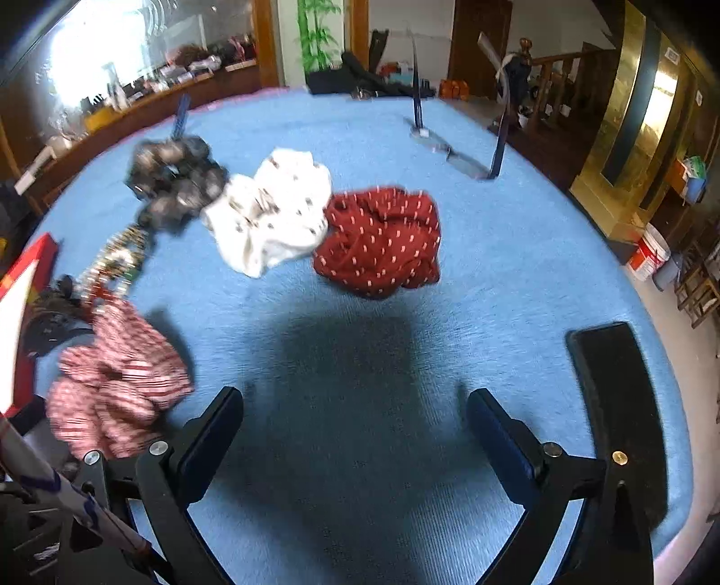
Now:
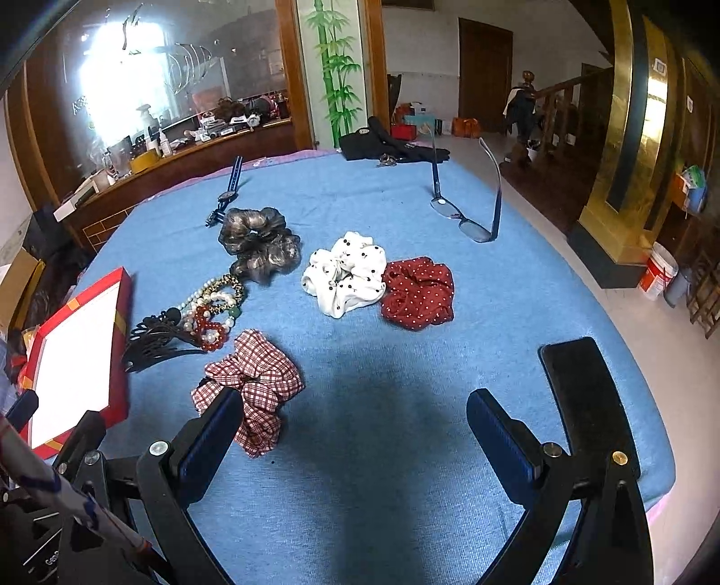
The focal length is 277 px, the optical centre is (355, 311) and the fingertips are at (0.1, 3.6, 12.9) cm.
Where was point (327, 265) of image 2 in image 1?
[238, 195]
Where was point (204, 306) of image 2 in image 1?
[104, 269]
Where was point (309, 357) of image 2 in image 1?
[205, 341]
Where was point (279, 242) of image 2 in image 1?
[197, 177]
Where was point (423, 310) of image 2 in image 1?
[386, 263]
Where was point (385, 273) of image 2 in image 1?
[329, 206]
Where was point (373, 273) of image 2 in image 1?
[308, 205]
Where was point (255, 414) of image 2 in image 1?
[117, 428]
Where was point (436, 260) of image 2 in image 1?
[413, 190]
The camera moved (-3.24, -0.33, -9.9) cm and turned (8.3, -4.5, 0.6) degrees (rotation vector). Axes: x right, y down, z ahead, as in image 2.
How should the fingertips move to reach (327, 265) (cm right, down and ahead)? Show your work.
Match in image 1: (238, 195)
Lens distortion: too large to triangulate
Depth by eye ~ 26.0 cm
Right of the camera = (x - centre x) * depth / focal length = (327 - 355) * 26.0 / 277 = -2.6 cm
Down from the camera = (y - centre y) * depth / focal length = (265 - 311) * 26.0 / 277 = -4.3 cm
Offset = (right, down, depth) - fingertips = (-2.6, -4.3, 26.0) - (0.1, 3.6, 12.9) = (-2.7, -7.9, 13.1) cm
If I closed now, would that point be between the fingertips? no
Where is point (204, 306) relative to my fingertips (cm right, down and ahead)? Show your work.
Match in image 1: (104, 269)
Lens distortion: too large to triangulate
Depth by eye ~ 28.1 cm
Right of the camera ~ -17.1 cm
Down from the camera ~ -0.5 cm
Offset = (right, down, depth) - fingertips = (-17.1, -0.5, 28.1) - (0.1, 3.6, 12.9) = (-17.2, -4.1, 15.2) cm
If I closed now, would that point be between the fingertips? no
